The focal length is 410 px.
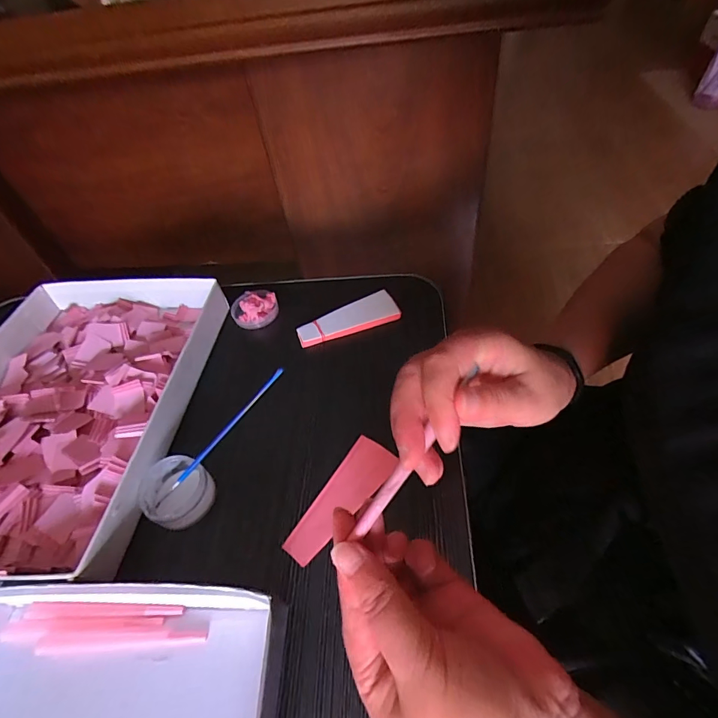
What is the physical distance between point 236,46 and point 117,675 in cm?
58.2

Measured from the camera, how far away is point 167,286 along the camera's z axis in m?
0.467

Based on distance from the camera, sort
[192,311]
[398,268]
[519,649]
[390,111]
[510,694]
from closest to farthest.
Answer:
[510,694] → [519,649] → [192,311] → [390,111] → [398,268]

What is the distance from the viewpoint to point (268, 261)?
866mm

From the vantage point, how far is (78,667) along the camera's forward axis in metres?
0.265

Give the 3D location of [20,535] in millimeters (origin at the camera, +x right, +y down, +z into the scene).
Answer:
(-254, 132, 304)

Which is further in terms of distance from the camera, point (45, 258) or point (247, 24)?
point (45, 258)

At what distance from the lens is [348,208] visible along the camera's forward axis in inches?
28.37

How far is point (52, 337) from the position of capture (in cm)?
46.7

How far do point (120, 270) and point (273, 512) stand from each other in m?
0.839

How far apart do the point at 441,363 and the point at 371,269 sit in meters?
0.619

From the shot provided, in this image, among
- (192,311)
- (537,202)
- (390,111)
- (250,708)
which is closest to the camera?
(250,708)

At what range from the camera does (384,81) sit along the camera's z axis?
0.500 m

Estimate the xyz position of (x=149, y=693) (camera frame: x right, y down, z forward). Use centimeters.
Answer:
(-13.2, 21.1, 25.5)

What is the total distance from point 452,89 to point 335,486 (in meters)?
0.499

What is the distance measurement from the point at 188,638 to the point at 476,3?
590mm

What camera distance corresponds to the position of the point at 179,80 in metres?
0.599

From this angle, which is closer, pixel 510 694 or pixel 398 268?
pixel 510 694

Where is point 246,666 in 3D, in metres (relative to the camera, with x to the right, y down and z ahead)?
(-0.071, 0.195, 0.257)

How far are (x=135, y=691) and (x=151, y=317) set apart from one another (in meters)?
0.350

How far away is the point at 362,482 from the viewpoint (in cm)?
32.9

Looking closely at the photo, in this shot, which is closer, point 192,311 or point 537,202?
point 192,311

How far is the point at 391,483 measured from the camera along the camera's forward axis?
217 mm
